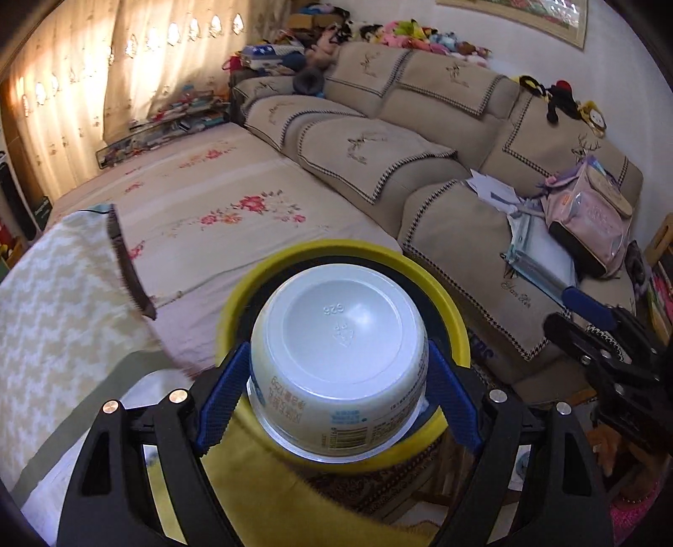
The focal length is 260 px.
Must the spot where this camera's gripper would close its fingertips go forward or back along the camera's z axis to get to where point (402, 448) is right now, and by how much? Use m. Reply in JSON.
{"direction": "forward", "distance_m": 0.029}

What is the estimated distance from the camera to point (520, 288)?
0.612 meters

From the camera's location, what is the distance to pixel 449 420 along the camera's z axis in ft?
0.250

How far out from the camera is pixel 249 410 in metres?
0.167

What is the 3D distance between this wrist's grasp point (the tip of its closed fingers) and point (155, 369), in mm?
128

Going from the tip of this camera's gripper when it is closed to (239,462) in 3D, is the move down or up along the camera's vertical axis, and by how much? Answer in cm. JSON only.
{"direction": "down", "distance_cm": 7.3}

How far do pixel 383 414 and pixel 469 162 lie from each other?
1342 millimetres

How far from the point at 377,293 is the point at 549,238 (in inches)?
32.68

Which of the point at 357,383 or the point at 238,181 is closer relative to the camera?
the point at 357,383

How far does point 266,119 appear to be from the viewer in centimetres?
137.6

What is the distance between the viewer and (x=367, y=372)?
0.270ft

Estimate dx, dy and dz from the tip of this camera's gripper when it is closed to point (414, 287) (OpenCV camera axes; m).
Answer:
(0.091, -0.024, 0.151)

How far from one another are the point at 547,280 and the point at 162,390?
833 mm

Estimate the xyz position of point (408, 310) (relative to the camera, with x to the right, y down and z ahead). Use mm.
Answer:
(29, 13, 96)

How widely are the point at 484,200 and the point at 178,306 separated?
1080mm

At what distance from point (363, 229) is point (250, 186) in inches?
24.25

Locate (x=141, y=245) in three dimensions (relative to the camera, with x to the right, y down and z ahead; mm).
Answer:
(-827, -135, 880)

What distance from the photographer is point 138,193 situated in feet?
3.729

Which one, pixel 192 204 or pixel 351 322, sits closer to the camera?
pixel 351 322

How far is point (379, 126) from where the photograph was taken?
3.666ft

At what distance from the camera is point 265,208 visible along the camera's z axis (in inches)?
42.67

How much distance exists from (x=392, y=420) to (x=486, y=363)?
0.980 meters

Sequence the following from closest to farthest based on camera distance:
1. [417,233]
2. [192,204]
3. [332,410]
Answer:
1. [332,410]
2. [417,233]
3. [192,204]

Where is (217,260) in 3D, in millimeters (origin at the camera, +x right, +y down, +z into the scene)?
(-419, -60, 867)

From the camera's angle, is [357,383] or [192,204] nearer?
[357,383]

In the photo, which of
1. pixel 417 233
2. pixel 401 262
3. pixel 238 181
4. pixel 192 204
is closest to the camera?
pixel 401 262

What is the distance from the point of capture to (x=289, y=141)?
4.222ft
